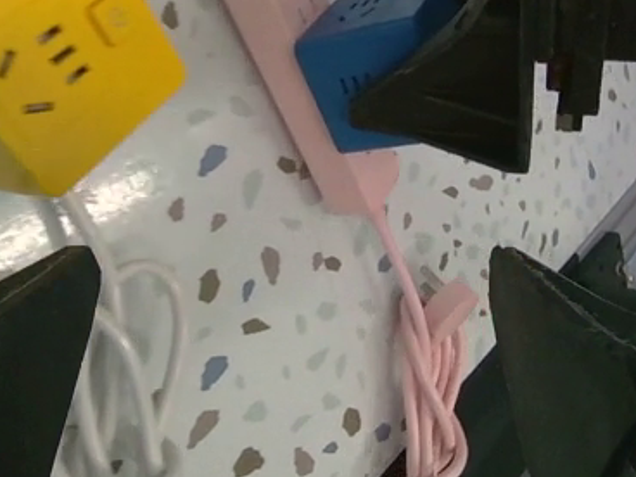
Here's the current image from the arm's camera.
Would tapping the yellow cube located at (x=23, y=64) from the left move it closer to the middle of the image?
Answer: Yes.
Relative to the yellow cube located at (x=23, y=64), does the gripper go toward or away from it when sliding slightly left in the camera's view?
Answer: Toward.
